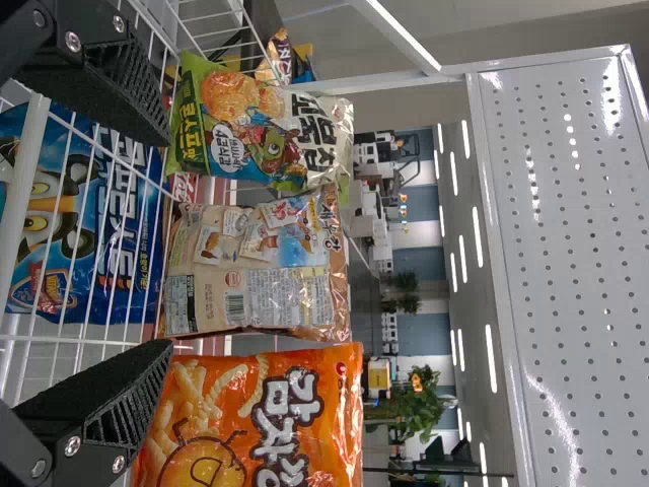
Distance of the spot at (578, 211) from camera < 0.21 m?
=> nope
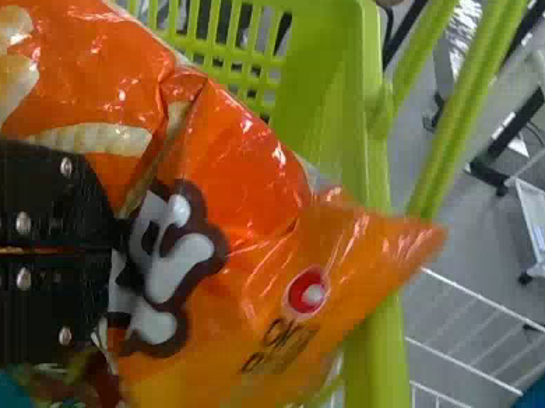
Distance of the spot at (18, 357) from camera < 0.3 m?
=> yep
